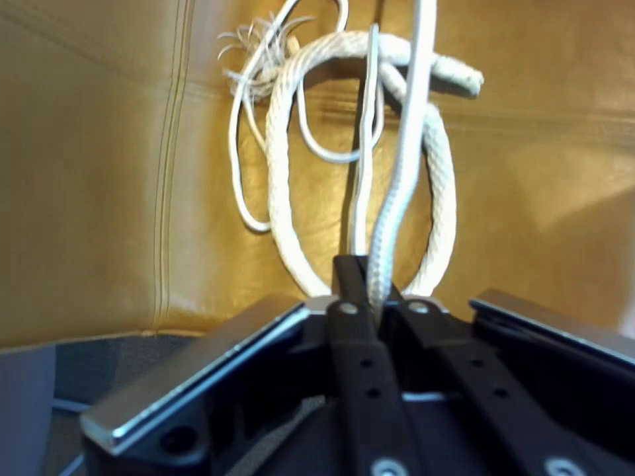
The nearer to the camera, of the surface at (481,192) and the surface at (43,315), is the surface at (43,315).
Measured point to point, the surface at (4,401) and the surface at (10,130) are 63.5 cm apart.
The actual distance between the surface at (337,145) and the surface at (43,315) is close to 25.6 cm.
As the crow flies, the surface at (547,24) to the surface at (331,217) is 22.8 cm.
